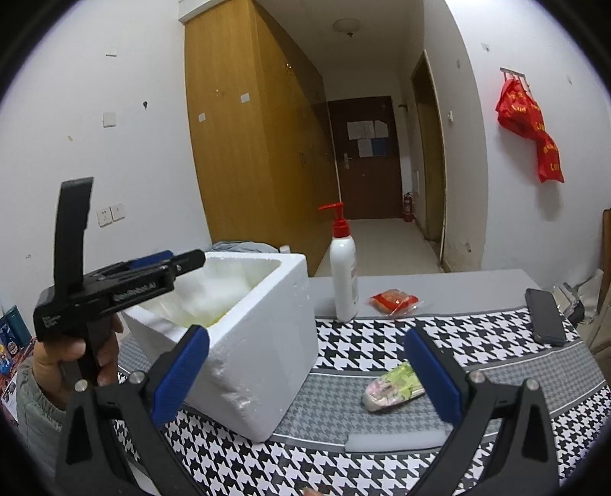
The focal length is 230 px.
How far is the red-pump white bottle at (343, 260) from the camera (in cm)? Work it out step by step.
Actual size: about 4.2 cm
Endpoints: (330, 263), (356, 259)
Size in the image = sqrt((356 - 330)^2 + (263 - 259)^2) = 26 px
Depth = focal length * actual size / size in the image = 230 * 4.2 / 26 = 37.2 cm
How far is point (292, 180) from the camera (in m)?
1.714
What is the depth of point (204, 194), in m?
1.548
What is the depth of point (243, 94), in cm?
117.0
